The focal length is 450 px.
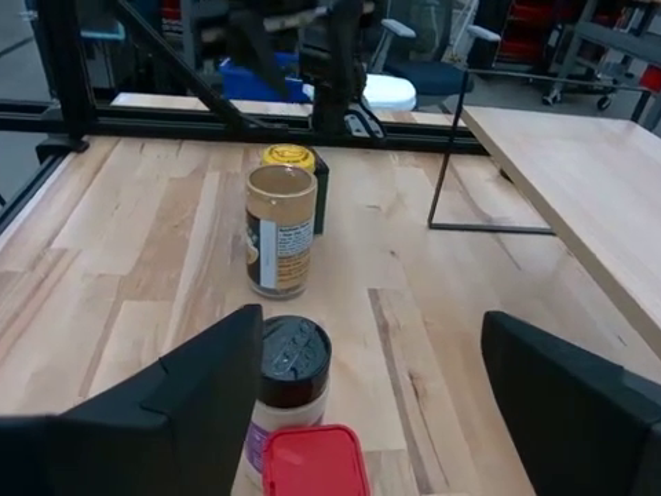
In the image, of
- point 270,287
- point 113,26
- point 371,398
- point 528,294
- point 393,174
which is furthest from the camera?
point 113,26

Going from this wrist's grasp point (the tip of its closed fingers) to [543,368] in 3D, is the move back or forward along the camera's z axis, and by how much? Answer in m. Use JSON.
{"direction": "back", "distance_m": 0.029}

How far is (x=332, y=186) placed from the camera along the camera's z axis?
598mm

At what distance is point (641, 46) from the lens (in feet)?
10.395

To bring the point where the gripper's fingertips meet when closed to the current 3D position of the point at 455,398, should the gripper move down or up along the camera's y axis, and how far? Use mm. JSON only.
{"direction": "down", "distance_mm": 97}

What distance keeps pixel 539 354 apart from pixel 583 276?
0.475 m

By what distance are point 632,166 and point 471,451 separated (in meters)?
0.272

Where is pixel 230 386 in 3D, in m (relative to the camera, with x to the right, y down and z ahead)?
(-0.018, 0.025, 0.080)

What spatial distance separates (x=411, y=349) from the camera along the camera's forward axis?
1.249 feet

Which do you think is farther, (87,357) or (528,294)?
(528,294)

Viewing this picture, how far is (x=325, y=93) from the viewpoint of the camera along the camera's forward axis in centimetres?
66.2

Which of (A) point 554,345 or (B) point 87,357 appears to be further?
(B) point 87,357

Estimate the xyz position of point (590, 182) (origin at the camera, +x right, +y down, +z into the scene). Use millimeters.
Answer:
(200, -50, 340)

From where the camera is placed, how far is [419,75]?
2.625 meters

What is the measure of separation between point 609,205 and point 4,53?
427.6 cm

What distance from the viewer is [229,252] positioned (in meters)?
0.461

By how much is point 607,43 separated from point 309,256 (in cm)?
395.0

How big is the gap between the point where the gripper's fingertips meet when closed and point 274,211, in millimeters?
252

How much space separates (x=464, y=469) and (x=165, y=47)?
59.9 cm

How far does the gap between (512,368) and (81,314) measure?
1.237 feet

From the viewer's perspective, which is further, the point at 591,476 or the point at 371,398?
the point at 371,398

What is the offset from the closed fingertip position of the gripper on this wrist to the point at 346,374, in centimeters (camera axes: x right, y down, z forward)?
(0.1, 8.0, 24.4)

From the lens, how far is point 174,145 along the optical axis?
2.128 ft

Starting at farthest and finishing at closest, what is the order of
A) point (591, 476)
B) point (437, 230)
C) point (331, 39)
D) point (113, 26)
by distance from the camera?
point (113, 26), point (437, 230), point (331, 39), point (591, 476)

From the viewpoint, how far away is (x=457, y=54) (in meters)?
3.273

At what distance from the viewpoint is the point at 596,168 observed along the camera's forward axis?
364 mm

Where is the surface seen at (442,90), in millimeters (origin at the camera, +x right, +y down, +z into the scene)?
(646, -906, 2564)
